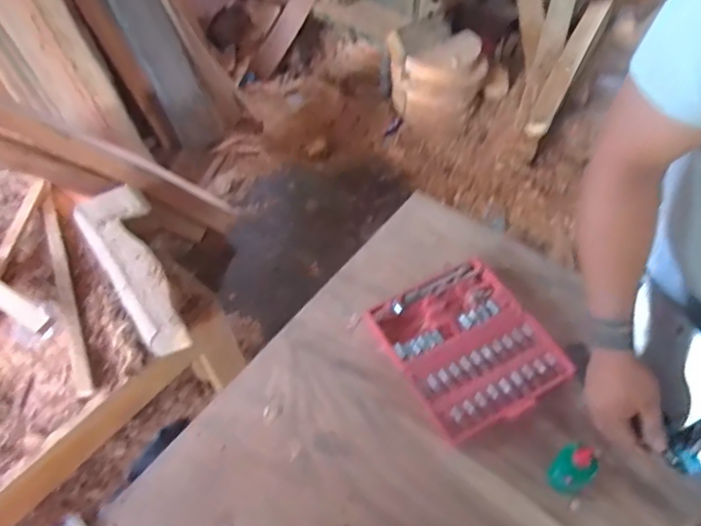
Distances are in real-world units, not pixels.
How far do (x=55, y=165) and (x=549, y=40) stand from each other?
6.518 feet

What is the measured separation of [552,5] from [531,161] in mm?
890

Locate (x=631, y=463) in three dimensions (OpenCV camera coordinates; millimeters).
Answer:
(391, 278, 748)

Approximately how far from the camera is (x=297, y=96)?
98.42 inches

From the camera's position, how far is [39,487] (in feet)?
3.81

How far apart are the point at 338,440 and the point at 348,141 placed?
1.75 metres

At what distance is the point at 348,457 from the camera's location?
772 mm

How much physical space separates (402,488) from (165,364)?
73.7 centimetres

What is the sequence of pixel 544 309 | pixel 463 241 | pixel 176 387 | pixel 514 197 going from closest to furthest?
pixel 544 309, pixel 463 241, pixel 176 387, pixel 514 197

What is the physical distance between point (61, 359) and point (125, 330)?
0.17m

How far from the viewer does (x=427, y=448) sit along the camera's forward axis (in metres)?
0.77

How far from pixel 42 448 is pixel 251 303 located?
0.83 meters

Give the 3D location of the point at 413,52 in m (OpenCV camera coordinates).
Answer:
(0.250, -0.835, 2.131)

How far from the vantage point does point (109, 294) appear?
4.279 feet

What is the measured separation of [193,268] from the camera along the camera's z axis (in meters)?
1.98

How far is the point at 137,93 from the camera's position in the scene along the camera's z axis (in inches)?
85.93

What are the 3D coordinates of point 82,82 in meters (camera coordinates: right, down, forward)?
(-1.012, -0.682, 2.031)

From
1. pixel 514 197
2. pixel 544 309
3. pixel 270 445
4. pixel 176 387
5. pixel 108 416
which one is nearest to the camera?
pixel 270 445

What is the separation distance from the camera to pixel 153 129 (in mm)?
2247

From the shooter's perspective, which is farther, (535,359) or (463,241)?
(463,241)

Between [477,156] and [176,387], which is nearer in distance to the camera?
[176,387]

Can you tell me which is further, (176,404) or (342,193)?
(342,193)

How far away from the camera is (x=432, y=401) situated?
810mm
